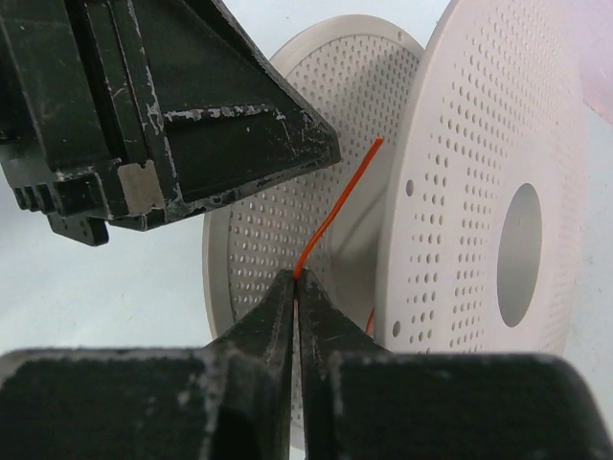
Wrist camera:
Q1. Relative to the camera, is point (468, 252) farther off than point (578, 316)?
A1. No.

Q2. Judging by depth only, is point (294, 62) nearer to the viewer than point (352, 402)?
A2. No.

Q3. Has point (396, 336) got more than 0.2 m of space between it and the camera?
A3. No.

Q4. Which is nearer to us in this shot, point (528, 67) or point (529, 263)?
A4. Point (528, 67).

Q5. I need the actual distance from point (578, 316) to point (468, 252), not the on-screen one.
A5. Roughly 0.341 m.

